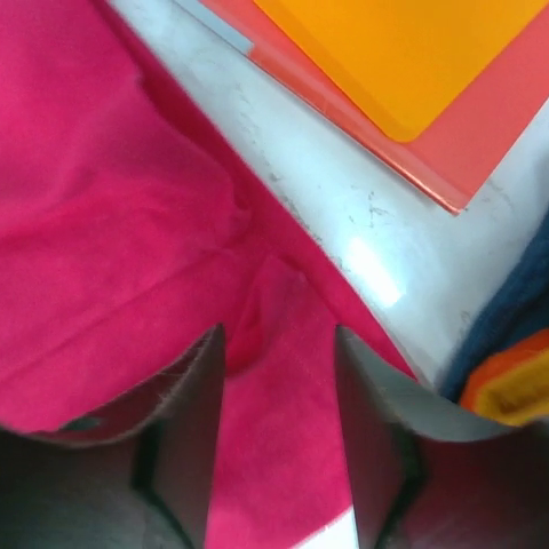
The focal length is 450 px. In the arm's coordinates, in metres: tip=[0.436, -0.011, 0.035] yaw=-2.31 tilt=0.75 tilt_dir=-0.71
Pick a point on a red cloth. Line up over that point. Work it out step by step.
Red cloth: pixel (97, 228)
Going straight down, the gripper lands at: (281, 322)
Gap right in the image ≈ -0.067 m
Gap up in the image ≈ 0.036 m
Image right, in the arm's axes = (cos(yaw), sin(yaw)) = (cos(-2.31), sin(-2.31)) = (-0.674, -0.739)
Image up, in the arm's axes = (-sin(yaw), cos(yaw)) = (0.739, -0.674)
Move = gap right * image right + gap up * image up = -0.067 * (-0.674, -0.739) + 0.036 * (0.739, -0.674) = (0.072, 0.025) m
Goal = tip + move = (0.436, -0.011) + (0.072, 0.025) = (0.508, 0.014) m
Length of the move = sqrt(0.072^2 + 0.025^2) = 0.076 m
Lined up before moving (within 0.02 m)? 0.076 >= 0.02, so no
